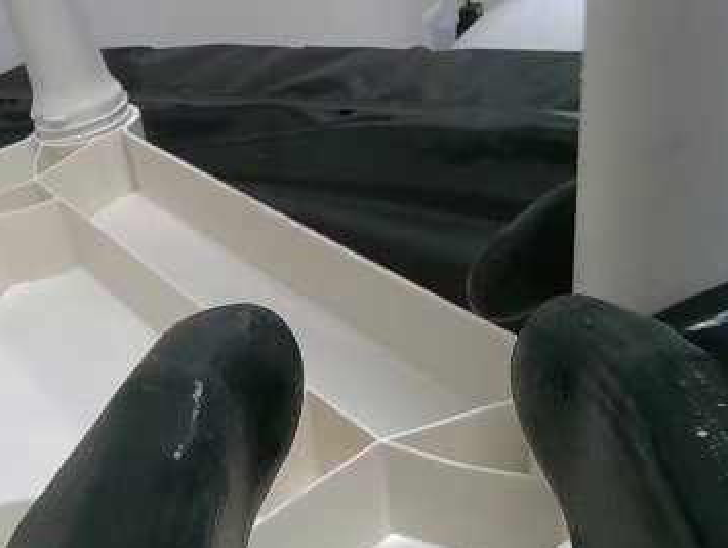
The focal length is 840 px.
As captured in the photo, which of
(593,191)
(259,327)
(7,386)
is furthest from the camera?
(7,386)

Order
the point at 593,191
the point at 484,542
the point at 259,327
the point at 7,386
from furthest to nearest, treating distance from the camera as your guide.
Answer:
the point at 7,386, the point at 484,542, the point at 593,191, the point at 259,327

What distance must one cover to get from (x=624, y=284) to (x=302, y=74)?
424 mm

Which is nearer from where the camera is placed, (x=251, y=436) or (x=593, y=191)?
(x=251, y=436)

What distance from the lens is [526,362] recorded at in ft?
0.321

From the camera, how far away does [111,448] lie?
6.6cm

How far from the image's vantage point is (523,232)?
7.52 inches

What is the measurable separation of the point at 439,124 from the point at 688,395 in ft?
1.179

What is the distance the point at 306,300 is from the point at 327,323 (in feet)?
0.056

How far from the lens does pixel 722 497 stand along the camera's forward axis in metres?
0.060

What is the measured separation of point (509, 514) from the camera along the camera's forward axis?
191mm

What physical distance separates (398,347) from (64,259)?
0.159 m

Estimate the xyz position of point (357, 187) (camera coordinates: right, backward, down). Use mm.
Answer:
(-3, -377, -38)

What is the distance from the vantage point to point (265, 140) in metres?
0.440

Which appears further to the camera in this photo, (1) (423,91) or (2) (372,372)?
(1) (423,91)

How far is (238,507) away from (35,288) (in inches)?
11.28

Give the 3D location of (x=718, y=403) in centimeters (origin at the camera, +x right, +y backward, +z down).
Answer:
(2.9, -6.9, 1.0)

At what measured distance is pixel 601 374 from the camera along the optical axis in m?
0.077

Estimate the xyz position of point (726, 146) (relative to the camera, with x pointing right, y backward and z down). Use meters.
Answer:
(0.052, -0.123, -0.018)

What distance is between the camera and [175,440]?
0.067 m

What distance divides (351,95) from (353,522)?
33.0 cm

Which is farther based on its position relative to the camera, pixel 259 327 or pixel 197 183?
pixel 197 183

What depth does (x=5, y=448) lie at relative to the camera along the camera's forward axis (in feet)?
0.820
